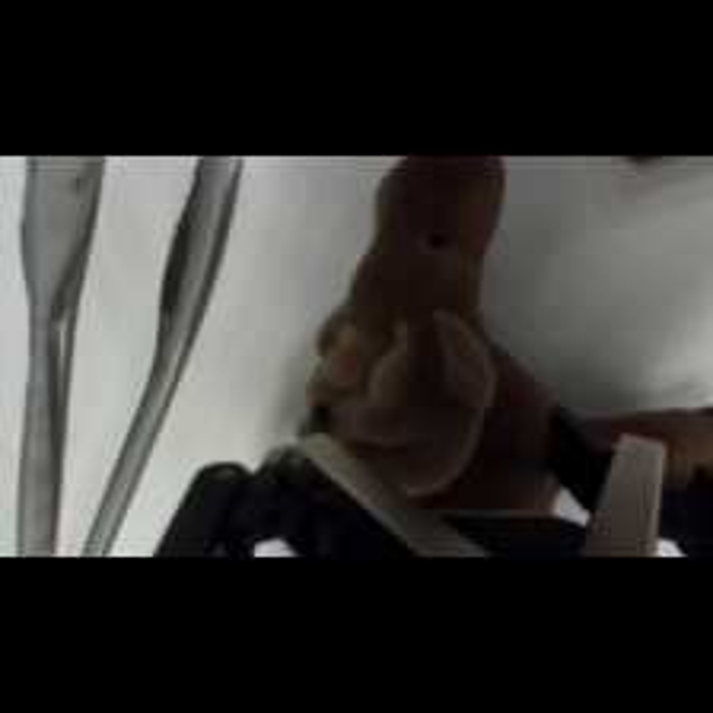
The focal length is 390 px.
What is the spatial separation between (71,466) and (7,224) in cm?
10.6

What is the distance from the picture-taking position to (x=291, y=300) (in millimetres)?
163

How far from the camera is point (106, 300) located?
0.527ft

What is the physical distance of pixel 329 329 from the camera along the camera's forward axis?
0.14 metres

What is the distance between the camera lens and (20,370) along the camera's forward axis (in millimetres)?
166

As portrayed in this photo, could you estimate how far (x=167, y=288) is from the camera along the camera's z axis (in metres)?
0.16

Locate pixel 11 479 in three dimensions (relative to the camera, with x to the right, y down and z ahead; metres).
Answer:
(-0.159, 0.054, 0.177)

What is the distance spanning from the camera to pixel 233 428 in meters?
0.17

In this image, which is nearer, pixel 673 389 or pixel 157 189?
pixel 157 189

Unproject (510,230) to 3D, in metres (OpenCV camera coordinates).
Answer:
(0.063, -0.054, 0.159)

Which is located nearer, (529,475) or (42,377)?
(529,475)

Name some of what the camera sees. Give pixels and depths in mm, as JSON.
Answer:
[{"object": "deer", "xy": [421, 374], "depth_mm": 110}]

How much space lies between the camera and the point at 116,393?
0.17 meters

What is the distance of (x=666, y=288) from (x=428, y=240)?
12.0 cm

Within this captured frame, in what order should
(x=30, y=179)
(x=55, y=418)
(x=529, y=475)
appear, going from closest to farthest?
(x=529, y=475), (x=30, y=179), (x=55, y=418)

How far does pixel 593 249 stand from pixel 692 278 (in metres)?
0.05

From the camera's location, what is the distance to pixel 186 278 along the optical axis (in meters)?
0.16

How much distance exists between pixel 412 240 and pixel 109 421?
6.01 inches
